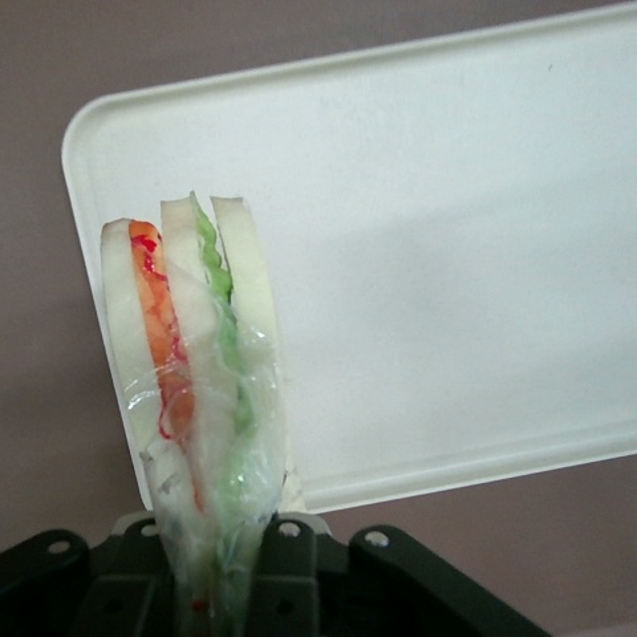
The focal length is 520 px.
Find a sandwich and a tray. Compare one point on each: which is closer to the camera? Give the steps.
Sandwich: at (193, 385), depth ~ 12.7 cm
Tray: at (474, 266), depth ~ 31.3 cm
Comparison: 12.7 < 31.3
Closer to the camera: sandwich
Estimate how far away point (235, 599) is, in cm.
9.9
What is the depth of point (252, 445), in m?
0.119
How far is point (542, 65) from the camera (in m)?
0.294
